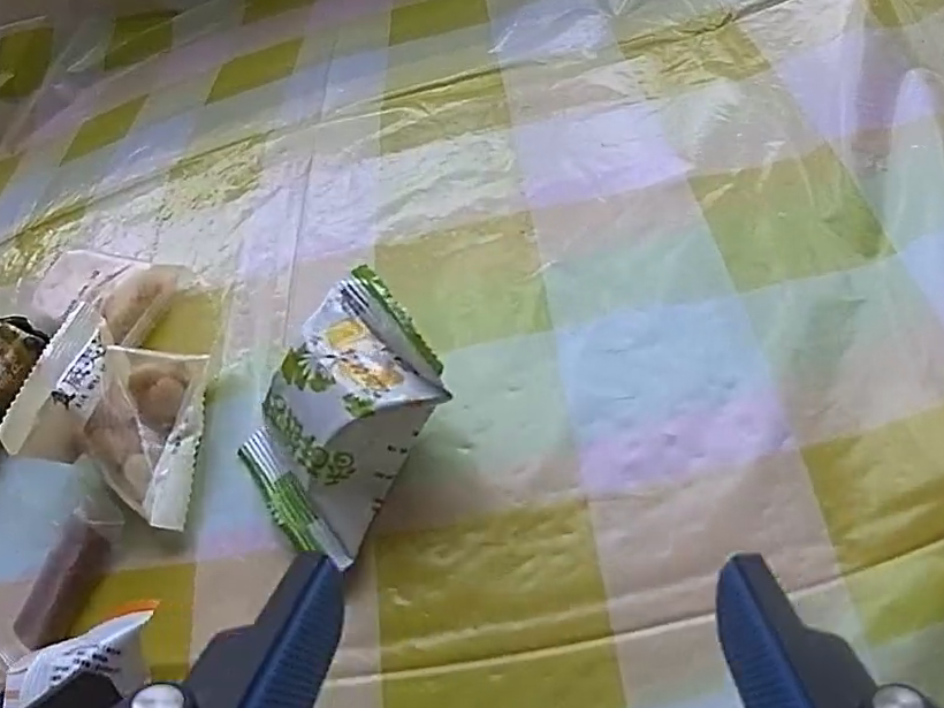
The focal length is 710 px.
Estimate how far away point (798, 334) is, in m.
0.193
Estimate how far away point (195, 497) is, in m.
0.195
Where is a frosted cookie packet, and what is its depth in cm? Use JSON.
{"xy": [351, 396], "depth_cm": 16.7}
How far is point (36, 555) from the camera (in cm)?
19.1
